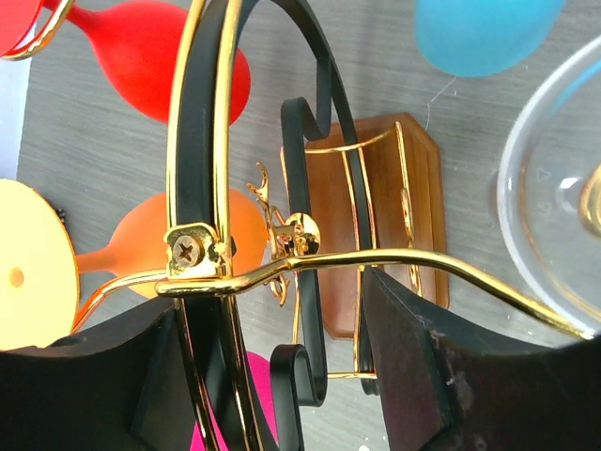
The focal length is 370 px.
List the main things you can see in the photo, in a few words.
black-and-gold metal stand, colourful plastic goblets, wooden block, clear round dish, gripper fingers

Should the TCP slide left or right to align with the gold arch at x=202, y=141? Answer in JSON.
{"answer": "left"}

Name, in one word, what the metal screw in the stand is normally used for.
fastening

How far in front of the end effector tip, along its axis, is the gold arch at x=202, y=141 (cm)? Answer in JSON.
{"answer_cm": 0.6}

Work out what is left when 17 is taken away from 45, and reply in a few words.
28 is left

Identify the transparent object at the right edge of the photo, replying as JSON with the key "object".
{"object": "clear round dish or bowl"}

